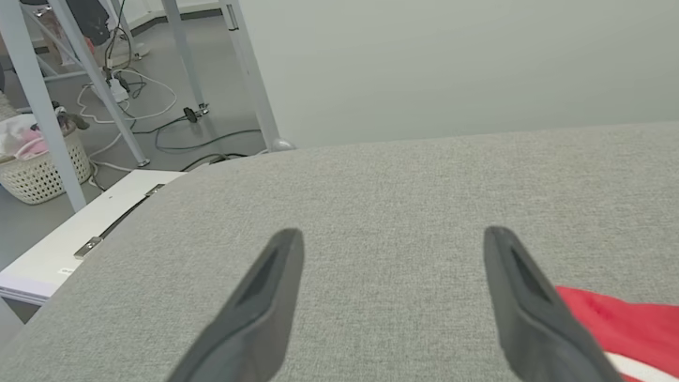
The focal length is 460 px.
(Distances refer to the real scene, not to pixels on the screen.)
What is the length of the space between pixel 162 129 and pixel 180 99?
0.25m

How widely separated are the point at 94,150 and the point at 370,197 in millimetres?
1489

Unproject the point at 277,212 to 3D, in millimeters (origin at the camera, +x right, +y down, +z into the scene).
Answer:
(-49, 17, 370)

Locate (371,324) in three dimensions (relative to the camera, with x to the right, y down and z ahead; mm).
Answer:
(19, 74, 252)

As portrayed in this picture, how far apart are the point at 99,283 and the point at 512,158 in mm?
339

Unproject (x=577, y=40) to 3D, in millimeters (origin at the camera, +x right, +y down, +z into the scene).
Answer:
(295, -187, 550)

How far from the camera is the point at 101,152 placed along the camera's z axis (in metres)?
1.55

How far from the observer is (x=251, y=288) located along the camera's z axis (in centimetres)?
8.7

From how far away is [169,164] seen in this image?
141.0 cm

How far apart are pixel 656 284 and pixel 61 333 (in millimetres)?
374

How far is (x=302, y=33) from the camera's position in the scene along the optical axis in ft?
2.12

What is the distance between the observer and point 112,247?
0.41 m

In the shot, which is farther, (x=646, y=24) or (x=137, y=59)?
(x=137, y=59)

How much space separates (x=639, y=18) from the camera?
51.7 cm

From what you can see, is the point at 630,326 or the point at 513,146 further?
the point at 513,146

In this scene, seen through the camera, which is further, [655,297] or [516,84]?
[516,84]

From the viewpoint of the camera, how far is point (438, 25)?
589mm

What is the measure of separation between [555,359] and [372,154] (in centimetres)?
36.6

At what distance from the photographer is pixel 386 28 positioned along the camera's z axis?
610 millimetres

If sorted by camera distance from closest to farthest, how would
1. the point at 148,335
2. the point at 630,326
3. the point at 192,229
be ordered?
1. the point at 630,326
2. the point at 148,335
3. the point at 192,229

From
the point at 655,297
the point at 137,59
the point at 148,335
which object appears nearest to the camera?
the point at 655,297

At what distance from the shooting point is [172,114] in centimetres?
175.7

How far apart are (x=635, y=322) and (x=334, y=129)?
1.870ft
